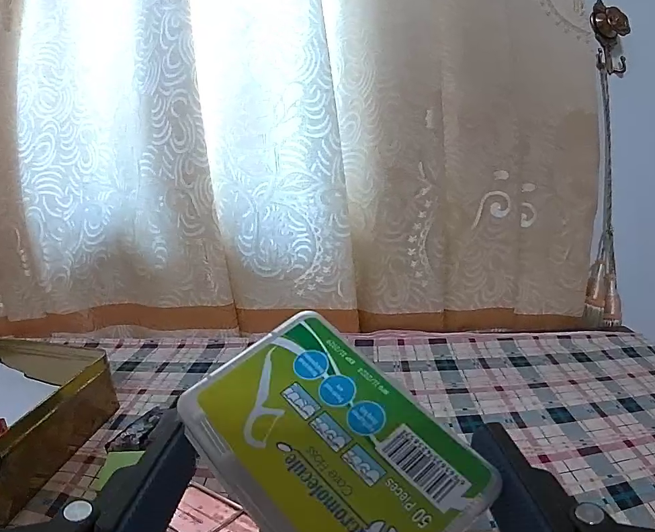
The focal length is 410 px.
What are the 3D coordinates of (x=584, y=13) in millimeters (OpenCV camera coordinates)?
(311, -326, 366)

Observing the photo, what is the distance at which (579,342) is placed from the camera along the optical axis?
429 millimetres

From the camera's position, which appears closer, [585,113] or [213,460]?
[213,460]

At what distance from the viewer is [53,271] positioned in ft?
1.489

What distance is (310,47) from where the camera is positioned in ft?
1.294

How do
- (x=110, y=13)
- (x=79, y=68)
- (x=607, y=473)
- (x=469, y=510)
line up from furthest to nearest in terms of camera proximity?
(x=79, y=68) > (x=110, y=13) > (x=607, y=473) > (x=469, y=510)

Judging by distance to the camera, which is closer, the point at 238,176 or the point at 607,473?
the point at 607,473

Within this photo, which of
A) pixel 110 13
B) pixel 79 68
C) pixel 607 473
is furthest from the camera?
pixel 79 68

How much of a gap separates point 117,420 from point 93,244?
0.273 m

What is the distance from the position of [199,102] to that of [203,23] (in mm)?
96

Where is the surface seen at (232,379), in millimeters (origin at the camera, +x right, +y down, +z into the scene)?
(-26, 30, 107)

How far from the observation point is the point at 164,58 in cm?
38.7

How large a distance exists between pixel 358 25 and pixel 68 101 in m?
0.362

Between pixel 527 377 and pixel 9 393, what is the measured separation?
1.703ft

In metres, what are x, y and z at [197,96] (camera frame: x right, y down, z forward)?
(-0.142, -0.191, 0.416)

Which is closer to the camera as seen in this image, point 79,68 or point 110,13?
point 110,13

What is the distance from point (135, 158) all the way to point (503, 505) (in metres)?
0.489

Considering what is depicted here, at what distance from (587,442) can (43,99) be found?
0.671m

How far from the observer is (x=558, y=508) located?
6.4cm

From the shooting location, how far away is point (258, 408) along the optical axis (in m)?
0.100

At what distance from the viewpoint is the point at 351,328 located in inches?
19.03

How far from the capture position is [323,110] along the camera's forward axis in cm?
41.5

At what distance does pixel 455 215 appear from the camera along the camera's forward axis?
0.449 metres
